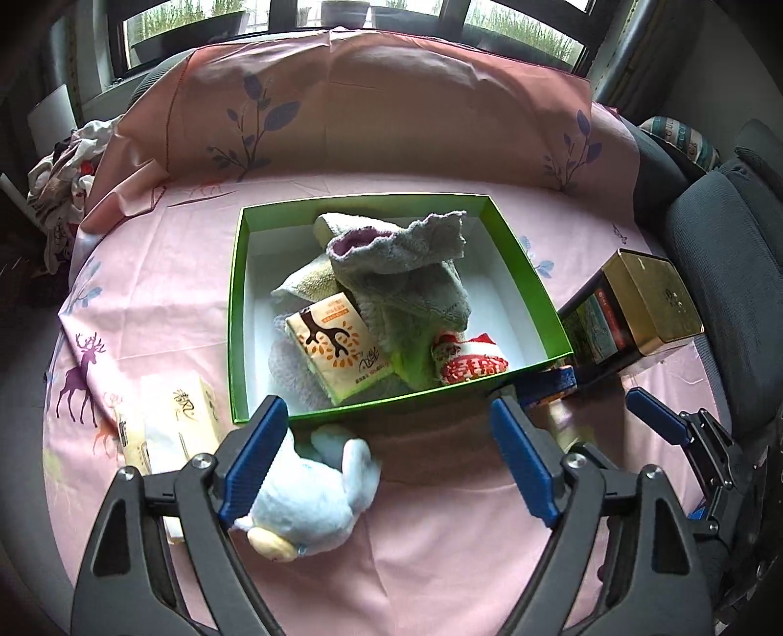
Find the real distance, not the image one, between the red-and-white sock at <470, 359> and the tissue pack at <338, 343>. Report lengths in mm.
It comes to 103 millimetres.
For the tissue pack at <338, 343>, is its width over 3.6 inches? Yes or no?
No
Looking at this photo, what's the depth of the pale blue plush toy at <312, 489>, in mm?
Roughly 134 millimetres from the viewpoint.
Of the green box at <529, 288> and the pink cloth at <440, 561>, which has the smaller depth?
The pink cloth.
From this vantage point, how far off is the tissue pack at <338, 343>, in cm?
21.0 centimetres from the camera.
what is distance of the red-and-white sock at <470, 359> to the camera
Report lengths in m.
0.231 metres, roughly.
